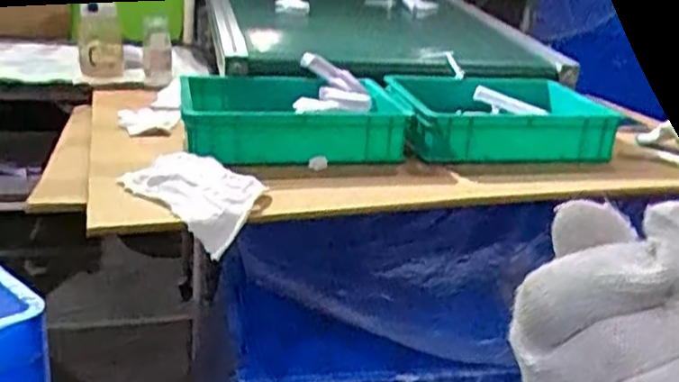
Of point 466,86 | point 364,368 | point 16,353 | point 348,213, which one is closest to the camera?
point 16,353

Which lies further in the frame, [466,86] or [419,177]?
[466,86]

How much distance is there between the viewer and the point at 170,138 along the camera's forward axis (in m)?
1.154

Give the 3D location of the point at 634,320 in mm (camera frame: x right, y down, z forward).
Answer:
(92, 40, 220)

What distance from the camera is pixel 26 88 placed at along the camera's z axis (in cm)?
132.6

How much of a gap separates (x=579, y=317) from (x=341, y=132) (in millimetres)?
828

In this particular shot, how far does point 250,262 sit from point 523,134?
47.4 cm

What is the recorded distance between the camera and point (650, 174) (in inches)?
43.52

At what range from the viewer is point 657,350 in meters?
0.221

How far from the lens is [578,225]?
0.785ft

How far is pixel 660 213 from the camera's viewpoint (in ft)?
0.991

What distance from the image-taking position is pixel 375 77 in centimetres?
123.0

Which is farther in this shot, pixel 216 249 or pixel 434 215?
pixel 434 215

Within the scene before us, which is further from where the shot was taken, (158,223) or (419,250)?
(419,250)

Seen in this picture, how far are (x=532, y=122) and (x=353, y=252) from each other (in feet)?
1.148

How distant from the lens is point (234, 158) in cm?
104.1

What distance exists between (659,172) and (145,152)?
0.794 meters

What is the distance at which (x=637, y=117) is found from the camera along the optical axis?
1.431 metres

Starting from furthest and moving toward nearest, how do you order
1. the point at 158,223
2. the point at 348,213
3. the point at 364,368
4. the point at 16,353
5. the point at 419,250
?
1. the point at 364,368
2. the point at 419,250
3. the point at 348,213
4. the point at 158,223
5. the point at 16,353

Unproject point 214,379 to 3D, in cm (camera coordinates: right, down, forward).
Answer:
(-22.2, 33.5, 125.8)

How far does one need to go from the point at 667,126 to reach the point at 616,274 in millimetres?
1109

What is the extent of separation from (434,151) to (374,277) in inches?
8.32

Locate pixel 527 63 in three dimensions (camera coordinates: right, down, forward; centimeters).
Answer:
(35.0, -23.8, 132.0)
